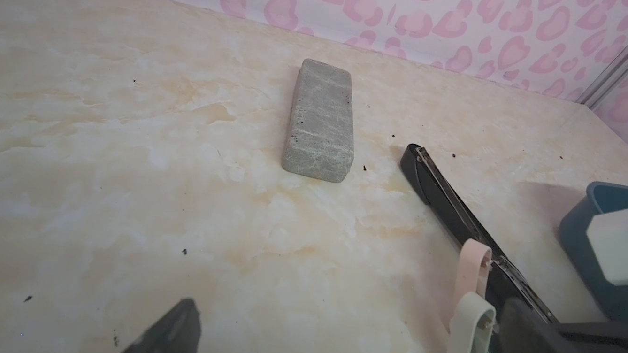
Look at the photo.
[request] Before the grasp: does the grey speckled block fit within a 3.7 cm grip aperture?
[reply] no
